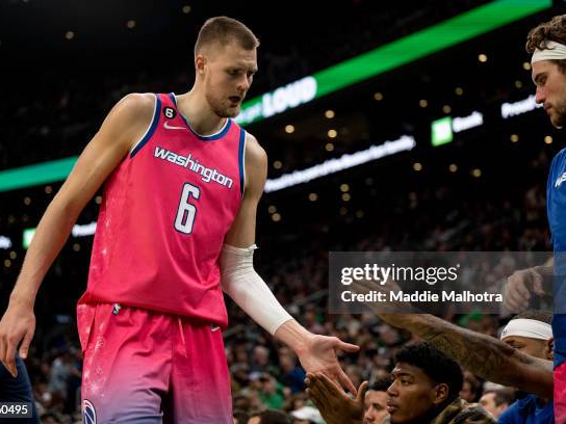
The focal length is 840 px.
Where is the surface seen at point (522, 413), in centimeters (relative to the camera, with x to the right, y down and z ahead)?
(120, 101, 425)

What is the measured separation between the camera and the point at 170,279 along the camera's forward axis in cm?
281

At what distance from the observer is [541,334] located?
13.6 feet

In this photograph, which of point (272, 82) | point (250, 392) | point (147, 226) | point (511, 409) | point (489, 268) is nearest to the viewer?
point (147, 226)

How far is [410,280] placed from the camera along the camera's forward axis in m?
3.32

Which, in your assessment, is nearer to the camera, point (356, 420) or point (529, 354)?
point (356, 420)

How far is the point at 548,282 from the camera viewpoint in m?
3.11

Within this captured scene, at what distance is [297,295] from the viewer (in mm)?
19725

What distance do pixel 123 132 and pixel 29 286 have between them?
0.61 meters

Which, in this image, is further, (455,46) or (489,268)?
(455,46)

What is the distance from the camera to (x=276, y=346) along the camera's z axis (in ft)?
50.5

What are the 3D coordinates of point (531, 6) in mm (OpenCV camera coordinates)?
(4152, -3438, 14175)

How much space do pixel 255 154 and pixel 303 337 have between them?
748mm

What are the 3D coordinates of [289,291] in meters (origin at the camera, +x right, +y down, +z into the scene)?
(0.16, 1.93, 20.50)

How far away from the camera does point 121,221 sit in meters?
2.89

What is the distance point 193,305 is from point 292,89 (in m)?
17.2

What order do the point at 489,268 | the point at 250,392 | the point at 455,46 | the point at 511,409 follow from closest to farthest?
1. the point at 489,268
2. the point at 511,409
3. the point at 250,392
4. the point at 455,46

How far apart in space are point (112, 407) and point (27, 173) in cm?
2357

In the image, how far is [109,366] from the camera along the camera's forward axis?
2.72 meters

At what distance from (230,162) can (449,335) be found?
3.75ft

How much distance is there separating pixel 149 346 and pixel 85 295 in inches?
12.4

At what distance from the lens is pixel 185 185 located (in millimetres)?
2949

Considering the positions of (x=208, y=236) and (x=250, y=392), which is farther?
(x=250, y=392)
